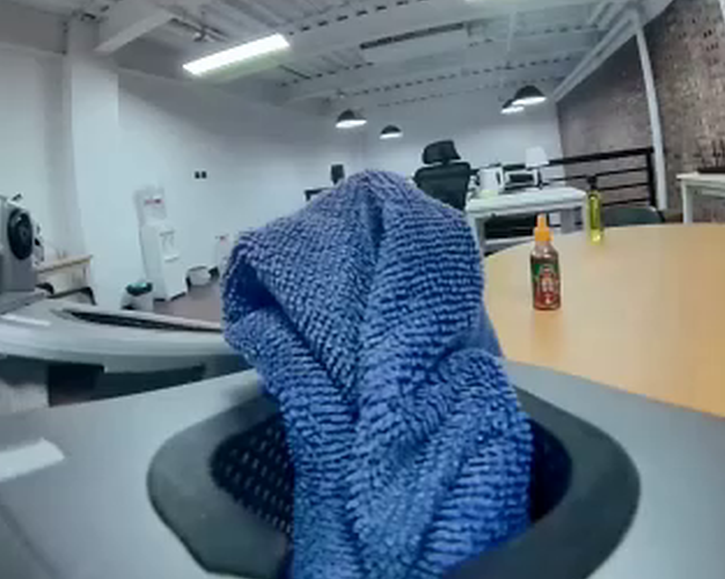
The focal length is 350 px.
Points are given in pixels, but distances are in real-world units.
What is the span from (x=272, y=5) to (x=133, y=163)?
7.501 ft

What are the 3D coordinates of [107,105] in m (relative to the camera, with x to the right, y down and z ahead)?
(-2.588, -1.607, 2.749)

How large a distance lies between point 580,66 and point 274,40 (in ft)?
15.10

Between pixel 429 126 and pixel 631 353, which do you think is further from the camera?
pixel 429 126

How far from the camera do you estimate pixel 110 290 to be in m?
3.13

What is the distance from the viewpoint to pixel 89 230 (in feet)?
9.29

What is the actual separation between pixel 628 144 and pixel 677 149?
1.32 m

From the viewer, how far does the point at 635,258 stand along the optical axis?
0.75m

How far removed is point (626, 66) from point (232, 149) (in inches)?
223.09

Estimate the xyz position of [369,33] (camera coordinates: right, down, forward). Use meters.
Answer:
(0.018, -2.842, 3.217)

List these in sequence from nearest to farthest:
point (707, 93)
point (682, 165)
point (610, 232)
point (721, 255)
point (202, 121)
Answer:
point (721, 255)
point (610, 232)
point (707, 93)
point (682, 165)
point (202, 121)

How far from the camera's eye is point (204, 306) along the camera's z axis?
12.480 feet

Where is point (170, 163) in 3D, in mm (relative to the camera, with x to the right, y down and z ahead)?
(-2376, -1393, 3818)

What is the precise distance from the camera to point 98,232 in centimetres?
294.2

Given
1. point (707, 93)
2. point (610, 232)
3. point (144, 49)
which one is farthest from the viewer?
point (144, 49)

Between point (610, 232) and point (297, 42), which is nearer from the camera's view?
point (610, 232)

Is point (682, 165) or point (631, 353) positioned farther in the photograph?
point (682, 165)

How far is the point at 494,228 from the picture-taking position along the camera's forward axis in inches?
163.50

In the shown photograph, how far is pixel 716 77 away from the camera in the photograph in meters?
1.60

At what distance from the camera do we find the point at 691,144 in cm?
226.1

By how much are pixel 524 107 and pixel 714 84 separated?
3.09m

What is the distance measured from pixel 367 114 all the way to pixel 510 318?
17.668ft

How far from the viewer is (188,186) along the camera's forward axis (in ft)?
13.59
